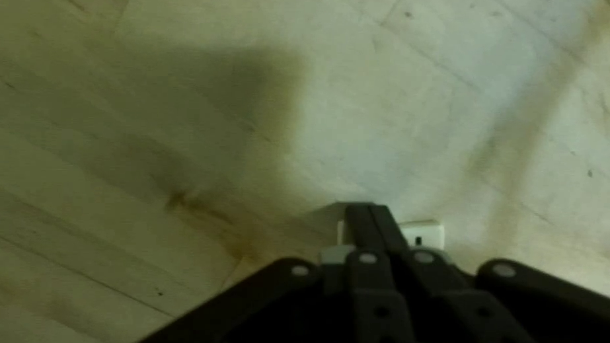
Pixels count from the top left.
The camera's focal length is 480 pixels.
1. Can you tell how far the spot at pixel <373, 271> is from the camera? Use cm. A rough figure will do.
Around 12cm.
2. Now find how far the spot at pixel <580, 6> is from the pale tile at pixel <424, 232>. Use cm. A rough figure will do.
Around 8cm.
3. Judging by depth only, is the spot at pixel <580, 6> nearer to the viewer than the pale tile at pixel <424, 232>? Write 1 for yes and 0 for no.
1
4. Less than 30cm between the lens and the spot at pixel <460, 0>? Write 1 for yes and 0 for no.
1
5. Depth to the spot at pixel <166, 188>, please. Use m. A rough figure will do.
Around 0.17m.
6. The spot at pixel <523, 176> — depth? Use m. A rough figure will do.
Around 0.17m.
